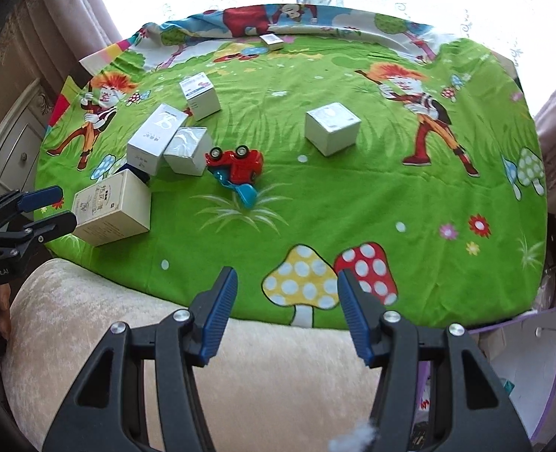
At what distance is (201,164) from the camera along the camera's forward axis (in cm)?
23.4

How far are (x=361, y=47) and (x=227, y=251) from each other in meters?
0.46

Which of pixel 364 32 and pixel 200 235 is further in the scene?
pixel 364 32

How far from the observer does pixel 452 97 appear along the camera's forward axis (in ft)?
0.84

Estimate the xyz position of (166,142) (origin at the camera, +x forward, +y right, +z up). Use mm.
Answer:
(217, -122, 88)

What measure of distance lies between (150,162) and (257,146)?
0.400ft

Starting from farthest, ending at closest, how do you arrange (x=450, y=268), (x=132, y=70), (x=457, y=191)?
(x=132, y=70) > (x=457, y=191) > (x=450, y=268)

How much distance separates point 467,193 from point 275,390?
27.0 cm

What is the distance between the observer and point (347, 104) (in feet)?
0.87

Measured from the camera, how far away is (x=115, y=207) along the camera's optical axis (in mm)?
177

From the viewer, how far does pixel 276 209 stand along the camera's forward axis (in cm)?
21.6

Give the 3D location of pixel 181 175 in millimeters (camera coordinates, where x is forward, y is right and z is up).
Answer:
(246, -112, 57)

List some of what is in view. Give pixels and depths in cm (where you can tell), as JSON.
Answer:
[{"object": "cabinet", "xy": [19, 147]}, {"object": "cream plush cushion", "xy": [266, 371], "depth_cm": 12.2}, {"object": "white cube box", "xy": [333, 129], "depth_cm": 20.2}, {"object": "cream box", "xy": [111, 211], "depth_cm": 17.7}, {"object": "red toy car", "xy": [236, 164], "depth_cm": 20.5}]

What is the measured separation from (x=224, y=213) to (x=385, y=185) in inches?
6.42

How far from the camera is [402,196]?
206 mm

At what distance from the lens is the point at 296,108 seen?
0.27 meters

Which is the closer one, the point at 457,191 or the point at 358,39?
the point at 457,191

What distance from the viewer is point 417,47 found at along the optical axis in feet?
1.05
